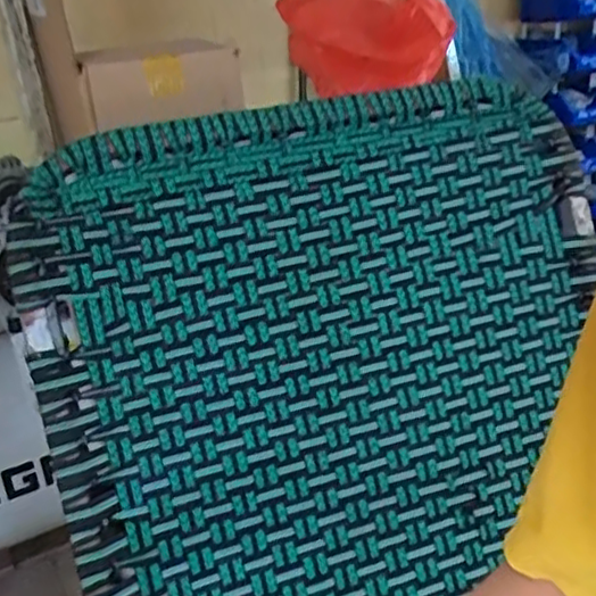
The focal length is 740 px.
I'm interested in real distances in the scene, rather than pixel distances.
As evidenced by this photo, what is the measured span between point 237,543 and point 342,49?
0.671 m

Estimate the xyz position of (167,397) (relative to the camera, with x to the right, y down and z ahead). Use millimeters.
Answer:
(-128, 97, 727)

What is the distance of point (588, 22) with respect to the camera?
1889mm

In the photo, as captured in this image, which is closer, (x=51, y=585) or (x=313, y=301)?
(x=313, y=301)

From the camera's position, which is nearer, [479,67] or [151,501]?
[151,501]

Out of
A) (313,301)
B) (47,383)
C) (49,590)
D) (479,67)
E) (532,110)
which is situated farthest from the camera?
(479,67)

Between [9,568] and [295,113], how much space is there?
3.658 feet

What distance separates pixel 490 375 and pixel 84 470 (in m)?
0.447

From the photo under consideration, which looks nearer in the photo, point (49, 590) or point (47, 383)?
point (47, 383)

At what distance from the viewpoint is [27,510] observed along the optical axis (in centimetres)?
120.0

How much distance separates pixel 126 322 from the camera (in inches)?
28.25

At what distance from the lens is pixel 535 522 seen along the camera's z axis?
0.359 metres

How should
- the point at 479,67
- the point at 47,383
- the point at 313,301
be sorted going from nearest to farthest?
the point at 47,383
the point at 313,301
the point at 479,67

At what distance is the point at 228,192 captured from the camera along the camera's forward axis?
76.0cm

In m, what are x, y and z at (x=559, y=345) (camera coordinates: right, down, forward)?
(0.304, 0.055, 0.871)

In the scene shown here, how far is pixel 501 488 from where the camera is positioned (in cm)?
82.9

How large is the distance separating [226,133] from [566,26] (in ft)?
4.714

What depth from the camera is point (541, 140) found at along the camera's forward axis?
0.882 metres

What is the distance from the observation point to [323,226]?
78.7 centimetres

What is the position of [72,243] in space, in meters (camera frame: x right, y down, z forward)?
(-0.216, -0.052, 0.707)

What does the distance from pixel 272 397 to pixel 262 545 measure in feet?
0.477

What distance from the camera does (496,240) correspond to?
2.807 feet

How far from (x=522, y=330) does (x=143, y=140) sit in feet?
1.545
